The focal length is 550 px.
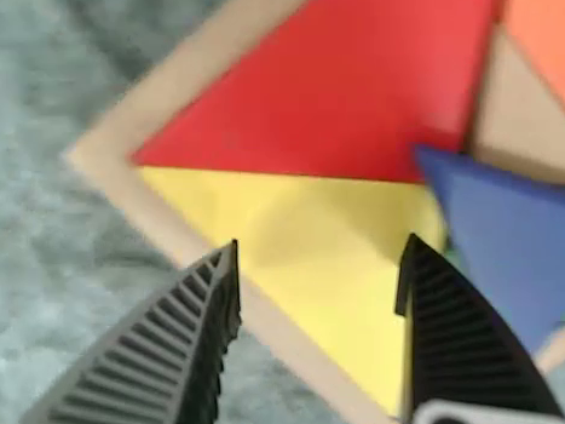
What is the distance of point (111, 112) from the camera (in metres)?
0.103

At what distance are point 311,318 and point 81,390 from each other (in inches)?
2.28

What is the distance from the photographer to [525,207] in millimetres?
106

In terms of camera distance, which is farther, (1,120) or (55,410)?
(1,120)

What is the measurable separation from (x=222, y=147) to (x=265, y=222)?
0.063 ft

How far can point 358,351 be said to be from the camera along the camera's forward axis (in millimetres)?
135

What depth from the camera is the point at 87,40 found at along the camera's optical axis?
10.5cm

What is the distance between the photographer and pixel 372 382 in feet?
0.458

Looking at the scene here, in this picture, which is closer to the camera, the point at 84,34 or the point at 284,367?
the point at 84,34

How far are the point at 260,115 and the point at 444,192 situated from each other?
0.038 metres

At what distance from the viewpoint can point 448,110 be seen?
0.103 m

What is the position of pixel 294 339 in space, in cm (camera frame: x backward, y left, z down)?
(-13.2, -0.3, 3.0)

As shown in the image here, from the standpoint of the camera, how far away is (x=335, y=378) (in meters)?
0.138

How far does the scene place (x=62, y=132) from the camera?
0.367 ft

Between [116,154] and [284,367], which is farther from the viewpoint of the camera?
[284,367]

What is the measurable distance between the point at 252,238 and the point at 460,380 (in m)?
0.051

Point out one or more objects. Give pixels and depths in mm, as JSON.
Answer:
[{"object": "blue triangle", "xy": [517, 234], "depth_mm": 110}, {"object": "tray", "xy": [104, 160], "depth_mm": 107}, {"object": "yellow triangle", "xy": [274, 217], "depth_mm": 115}]

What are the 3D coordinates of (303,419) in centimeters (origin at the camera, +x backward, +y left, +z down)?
(-15.2, -0.6, 5.6)
